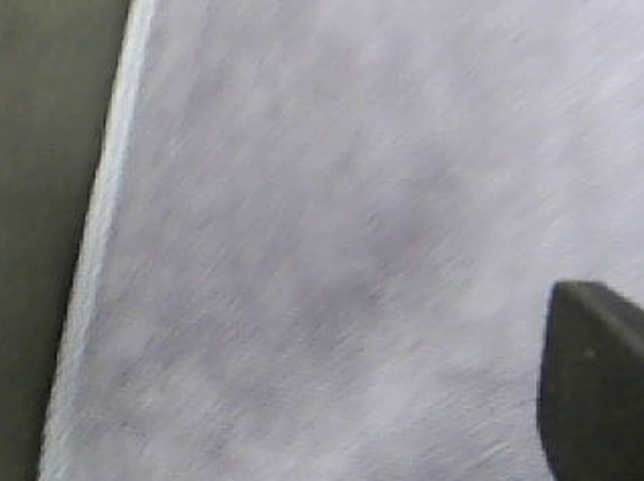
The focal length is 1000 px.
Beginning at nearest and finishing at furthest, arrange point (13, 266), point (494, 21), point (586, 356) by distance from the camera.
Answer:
point (586, 356) → point (13, 266) → point (494, 21)

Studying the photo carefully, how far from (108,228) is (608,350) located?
144 millimetres

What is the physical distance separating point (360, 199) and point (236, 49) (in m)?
0.047

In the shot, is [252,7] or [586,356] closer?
[586,356]

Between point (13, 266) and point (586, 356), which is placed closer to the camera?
point (586, 356)

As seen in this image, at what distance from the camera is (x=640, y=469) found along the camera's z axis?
0.341 feet

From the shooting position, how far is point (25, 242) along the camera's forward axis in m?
0.225

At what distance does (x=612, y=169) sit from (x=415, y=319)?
0.062 m

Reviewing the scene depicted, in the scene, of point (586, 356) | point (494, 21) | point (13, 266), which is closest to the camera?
point (586, 356)

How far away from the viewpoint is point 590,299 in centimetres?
11.6

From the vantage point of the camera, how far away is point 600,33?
0.837ft

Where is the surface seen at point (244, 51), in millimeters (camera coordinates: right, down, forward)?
(-18, -45, 238)

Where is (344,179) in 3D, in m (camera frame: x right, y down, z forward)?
(0.005, -0.014, 0.240)

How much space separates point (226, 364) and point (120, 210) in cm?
4.2

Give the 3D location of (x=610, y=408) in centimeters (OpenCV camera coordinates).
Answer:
(2.9, 1.7, 10.9)

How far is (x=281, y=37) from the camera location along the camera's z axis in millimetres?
240

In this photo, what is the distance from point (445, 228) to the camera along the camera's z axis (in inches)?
9.63

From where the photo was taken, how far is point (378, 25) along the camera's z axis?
0.803 feet

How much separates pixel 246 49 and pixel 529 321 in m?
0.093

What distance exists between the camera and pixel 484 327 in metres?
0.245

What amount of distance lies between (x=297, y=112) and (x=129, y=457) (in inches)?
3.43

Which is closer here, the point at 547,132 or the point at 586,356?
the point at 586,356

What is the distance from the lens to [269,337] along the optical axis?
234mm
